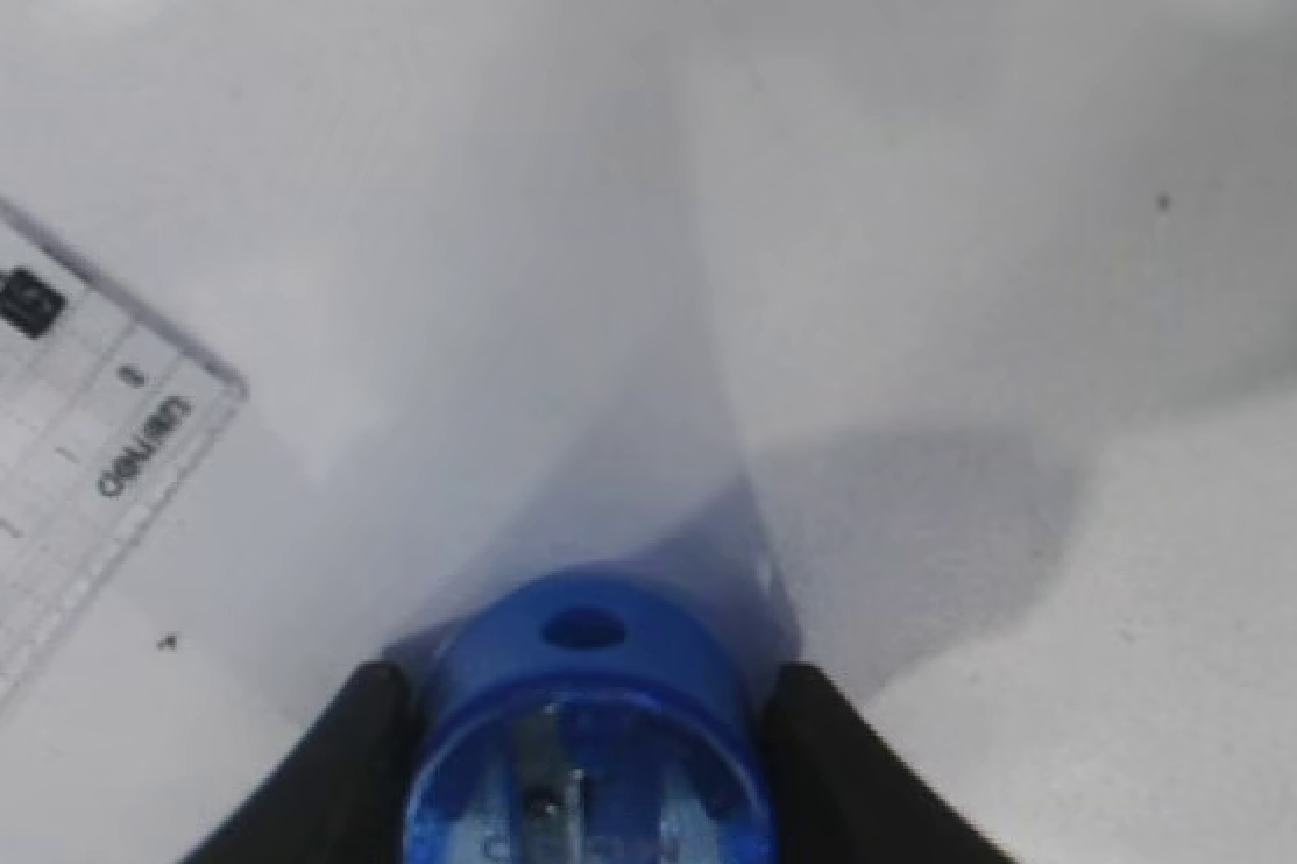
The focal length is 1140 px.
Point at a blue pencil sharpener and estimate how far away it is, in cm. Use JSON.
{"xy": [583, 811], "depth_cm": 10.3}
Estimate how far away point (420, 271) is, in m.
0.102
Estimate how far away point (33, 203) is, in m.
0.100
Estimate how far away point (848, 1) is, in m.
0.092
